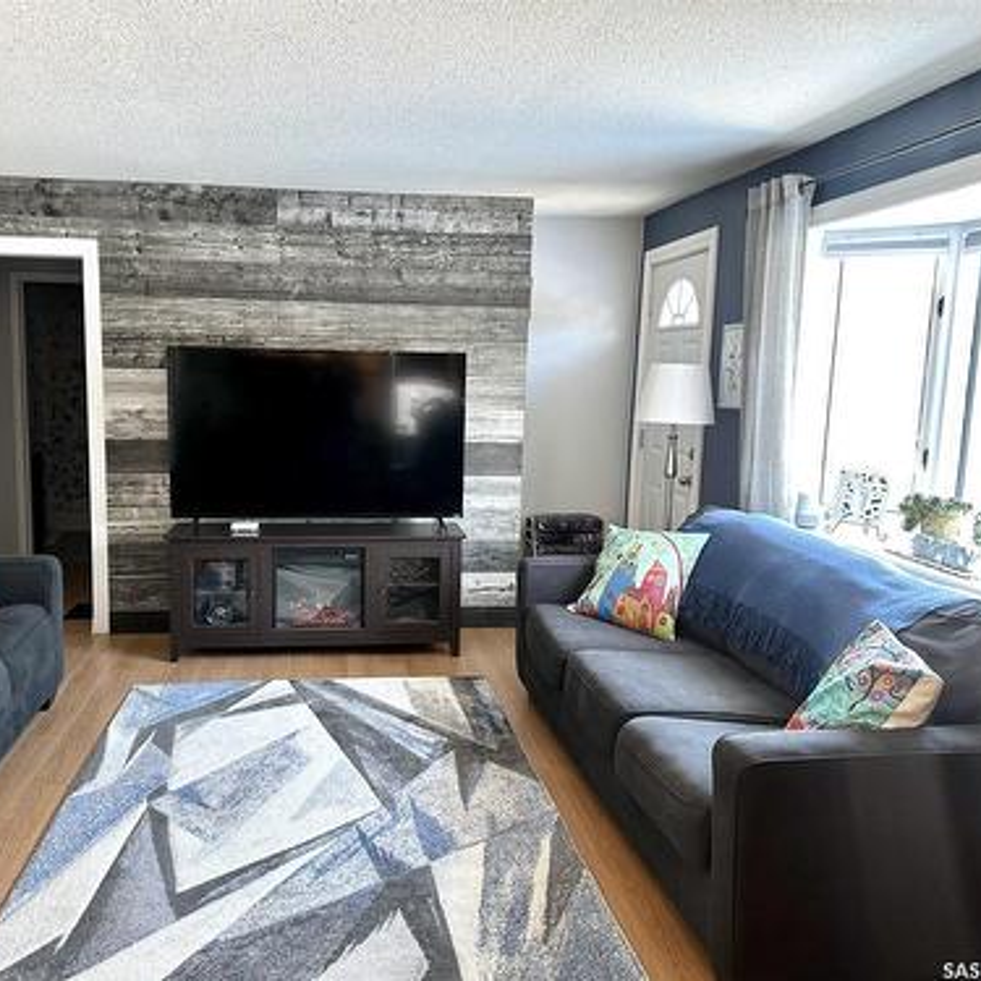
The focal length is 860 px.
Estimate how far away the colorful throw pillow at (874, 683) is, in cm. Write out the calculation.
Edge pixels: (785, 726), (943, 680)
Real size ≈ 41.0 cm
Size in the image = √((943 − 785)² + (726 − 680)²) = 165 px
Distance = focal length × real size ÷ size in the image = 860 × 41.0 ÷ 165 = 213.7 cm
